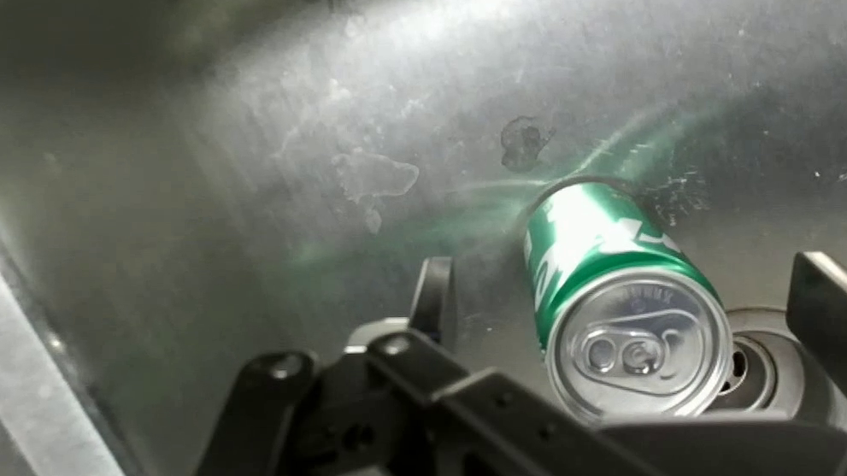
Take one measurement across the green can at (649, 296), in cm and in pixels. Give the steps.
Physical size ~ 5.3 cm
Endpoints: (534, 315), (712, 286)
Size in pixels = sqrt((712 - 534)**2 + (315 - 286)**2) = 180 px
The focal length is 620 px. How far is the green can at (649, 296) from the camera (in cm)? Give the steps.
Distance = focal length * physical size / size in pixels = 620 * 5.3 / 180 = 18.3 cm
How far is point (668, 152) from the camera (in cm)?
27.0
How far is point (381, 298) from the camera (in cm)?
28.4
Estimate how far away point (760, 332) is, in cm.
30.1
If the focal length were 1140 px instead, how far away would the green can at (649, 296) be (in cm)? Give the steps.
Distance = focal length * physical size / size in pixels = 1140 * 5.3 / 180 = 33.6 cm
